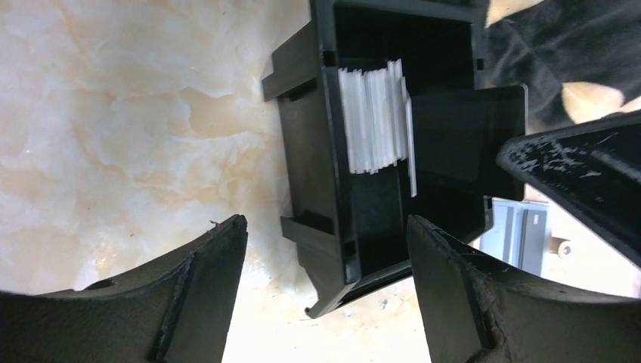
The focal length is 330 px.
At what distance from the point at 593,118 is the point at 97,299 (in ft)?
1.357

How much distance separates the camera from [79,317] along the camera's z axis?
0.049 metres

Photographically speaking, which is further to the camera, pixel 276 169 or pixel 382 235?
pixel 382 235

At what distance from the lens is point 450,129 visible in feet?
0.553

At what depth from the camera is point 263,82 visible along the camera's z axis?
0.212m

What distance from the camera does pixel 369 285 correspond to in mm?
215

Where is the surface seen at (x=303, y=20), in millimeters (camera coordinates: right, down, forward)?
(-16, -112, 227)

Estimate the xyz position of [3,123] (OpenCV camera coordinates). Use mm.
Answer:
(-150, -27, 150)

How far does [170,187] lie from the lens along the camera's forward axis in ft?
0.615

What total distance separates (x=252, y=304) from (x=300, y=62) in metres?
0.154

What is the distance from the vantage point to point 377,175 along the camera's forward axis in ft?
0.865

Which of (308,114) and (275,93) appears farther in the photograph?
(275,93)

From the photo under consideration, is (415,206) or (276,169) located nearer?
(276,169)

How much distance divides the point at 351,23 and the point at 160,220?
15.3 centimetres

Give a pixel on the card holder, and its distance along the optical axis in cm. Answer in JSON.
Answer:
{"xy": [317, 151], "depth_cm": 17.1}

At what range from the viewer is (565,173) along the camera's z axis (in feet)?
0.420

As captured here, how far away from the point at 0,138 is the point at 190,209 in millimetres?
90

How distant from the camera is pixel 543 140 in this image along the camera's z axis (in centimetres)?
13.2
